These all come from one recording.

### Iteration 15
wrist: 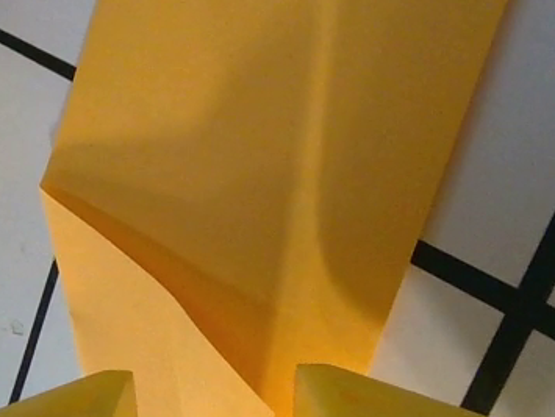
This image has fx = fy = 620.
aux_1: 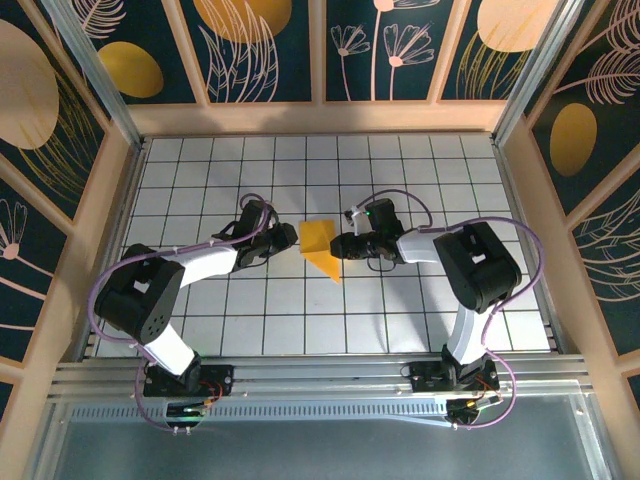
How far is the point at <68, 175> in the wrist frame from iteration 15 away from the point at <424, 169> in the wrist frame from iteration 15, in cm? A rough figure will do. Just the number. 9
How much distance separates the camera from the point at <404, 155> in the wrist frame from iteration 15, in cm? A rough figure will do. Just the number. 10

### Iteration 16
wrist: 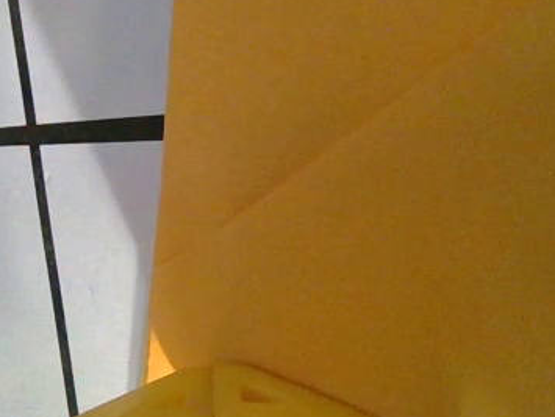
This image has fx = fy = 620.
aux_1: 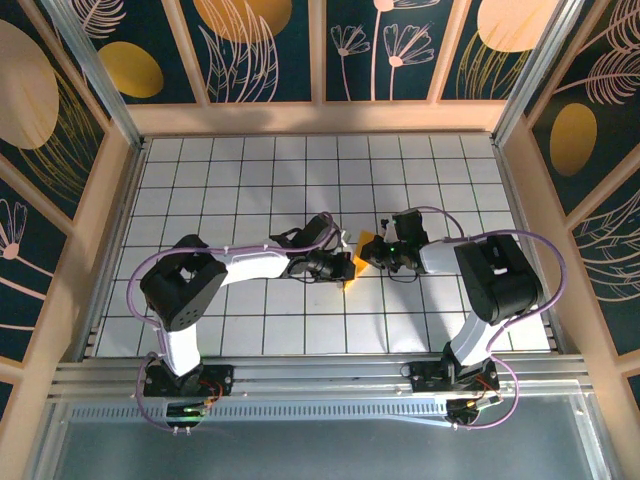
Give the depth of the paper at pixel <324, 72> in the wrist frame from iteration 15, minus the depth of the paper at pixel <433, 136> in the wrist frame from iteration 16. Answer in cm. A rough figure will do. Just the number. 5
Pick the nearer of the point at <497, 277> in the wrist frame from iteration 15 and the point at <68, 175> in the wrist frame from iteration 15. point at <497, 277> in the wrist frame from iteration 15

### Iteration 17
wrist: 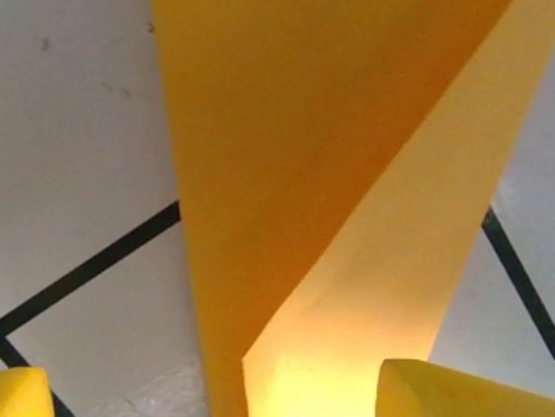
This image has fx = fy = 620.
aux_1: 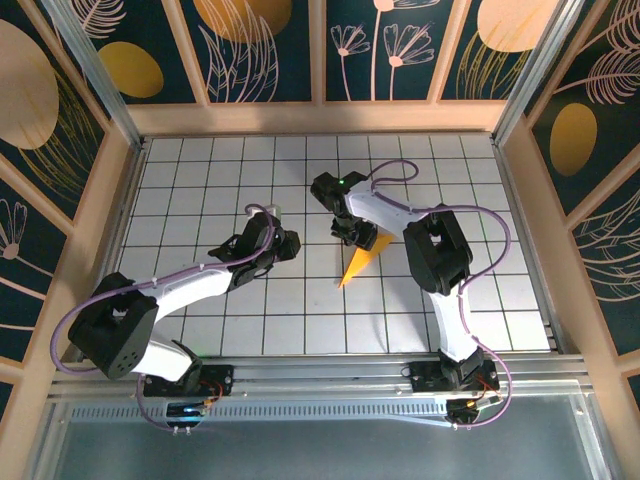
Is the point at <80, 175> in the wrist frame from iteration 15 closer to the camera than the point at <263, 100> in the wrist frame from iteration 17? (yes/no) No
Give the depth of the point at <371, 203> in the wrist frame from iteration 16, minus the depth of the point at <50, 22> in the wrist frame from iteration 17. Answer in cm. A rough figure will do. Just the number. -4
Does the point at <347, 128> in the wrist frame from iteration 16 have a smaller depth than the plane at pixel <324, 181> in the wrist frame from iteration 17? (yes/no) Yes
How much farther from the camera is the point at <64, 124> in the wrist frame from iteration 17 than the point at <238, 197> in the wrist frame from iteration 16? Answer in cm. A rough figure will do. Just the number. 3
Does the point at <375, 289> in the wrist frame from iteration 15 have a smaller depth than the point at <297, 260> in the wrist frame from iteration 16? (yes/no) No
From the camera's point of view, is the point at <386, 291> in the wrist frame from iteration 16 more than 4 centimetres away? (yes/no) Yes
